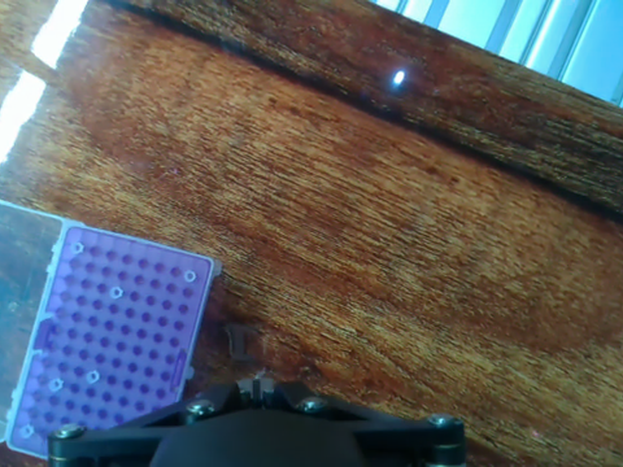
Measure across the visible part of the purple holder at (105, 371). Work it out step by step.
Real size ≈ 8.5 cm
Edge pixels: (34, 332), (189, 375)
Size in the image = √((189 − 34)² + (375 − 332)²) = 161 px
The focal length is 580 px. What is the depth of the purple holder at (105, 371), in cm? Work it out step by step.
Distance = focal length × real size ÷ size in the image = 580 × 8.5 ÷ 161 = 30.6 cm
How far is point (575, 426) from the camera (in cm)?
33.5
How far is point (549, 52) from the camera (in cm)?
35.1
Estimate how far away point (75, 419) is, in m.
0.305
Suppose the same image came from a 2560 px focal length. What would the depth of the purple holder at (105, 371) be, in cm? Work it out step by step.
Distance = focal length × real size ÷ size in the image = 2560 × 8.5 ÷ 161 = 135.2 cm
